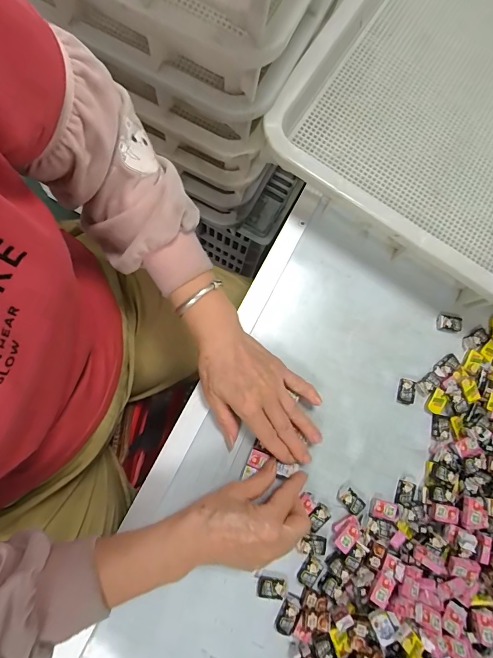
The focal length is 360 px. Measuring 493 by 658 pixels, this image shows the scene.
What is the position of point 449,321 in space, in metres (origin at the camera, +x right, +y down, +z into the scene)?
(0.242, -0.009, 0.431)

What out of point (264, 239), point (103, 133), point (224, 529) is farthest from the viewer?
point (264, 239)

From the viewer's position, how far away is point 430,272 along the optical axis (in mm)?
445

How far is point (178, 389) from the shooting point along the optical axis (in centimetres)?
100.0

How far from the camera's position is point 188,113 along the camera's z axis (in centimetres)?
42.5

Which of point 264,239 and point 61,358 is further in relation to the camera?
point 264,239

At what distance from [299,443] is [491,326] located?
27.8 centimetres

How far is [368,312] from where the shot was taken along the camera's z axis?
428 millimetres

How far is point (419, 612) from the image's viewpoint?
0.35m

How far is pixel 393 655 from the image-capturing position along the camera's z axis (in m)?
0.34

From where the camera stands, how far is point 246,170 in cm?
48.6

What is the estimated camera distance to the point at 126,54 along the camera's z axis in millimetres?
355

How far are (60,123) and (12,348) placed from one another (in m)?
0.16

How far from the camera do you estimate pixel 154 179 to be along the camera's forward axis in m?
0.32

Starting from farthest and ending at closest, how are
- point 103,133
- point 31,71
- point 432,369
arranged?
point 432,369 → point 103,133 → point 31,71

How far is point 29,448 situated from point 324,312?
12.57 inches

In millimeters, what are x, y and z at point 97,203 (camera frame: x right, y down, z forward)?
(-134, -113, 323)

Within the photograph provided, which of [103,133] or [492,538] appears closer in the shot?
[103,133]

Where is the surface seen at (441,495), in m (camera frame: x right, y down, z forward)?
(0.207, 0.177, 0.383)

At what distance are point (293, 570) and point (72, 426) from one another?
0.27 meters

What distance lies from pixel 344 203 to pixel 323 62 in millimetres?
188

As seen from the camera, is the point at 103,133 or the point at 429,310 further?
the point at 429,310

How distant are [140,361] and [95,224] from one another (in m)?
0.18
